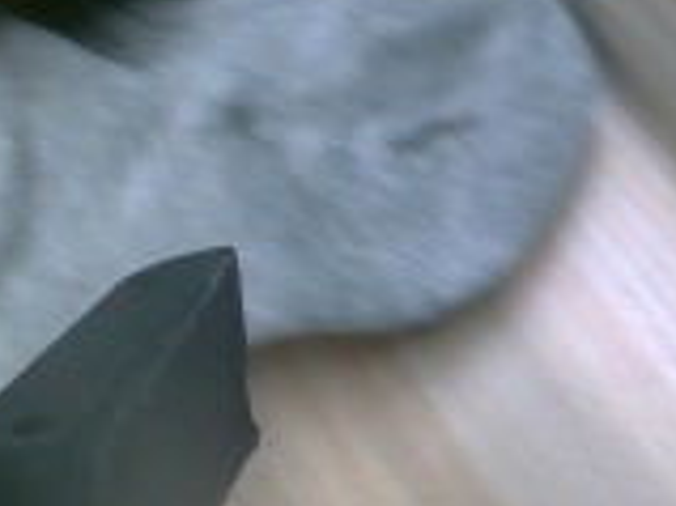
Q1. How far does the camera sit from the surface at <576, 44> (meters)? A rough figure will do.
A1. I'd estimate 0.13 meters.

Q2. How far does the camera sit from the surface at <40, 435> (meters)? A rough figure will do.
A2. I'd estimate 0.07 meters.

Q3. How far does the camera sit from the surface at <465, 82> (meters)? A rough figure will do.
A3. I'd estimate 0.13 meters.

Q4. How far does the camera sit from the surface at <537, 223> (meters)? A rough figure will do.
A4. I'd estimate 0.12 meters.

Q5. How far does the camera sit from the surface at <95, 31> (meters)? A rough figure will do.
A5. I'd estimate 0.15 meters.

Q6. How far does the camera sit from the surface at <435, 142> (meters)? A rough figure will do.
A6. I'd estimate 0.13 meters.

